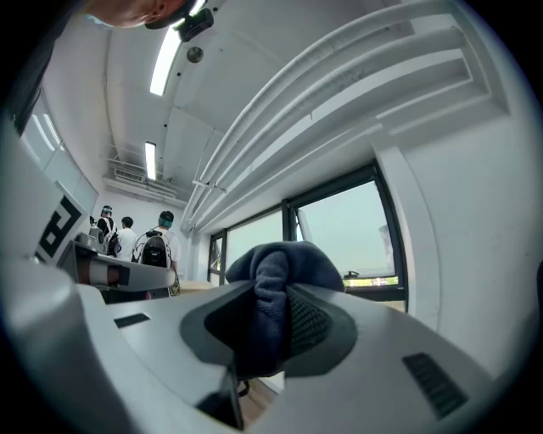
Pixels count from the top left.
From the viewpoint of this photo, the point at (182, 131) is 1.72 meters away.
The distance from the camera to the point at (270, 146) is 1.03 meters.
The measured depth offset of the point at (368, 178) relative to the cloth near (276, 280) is 0.69 meters.
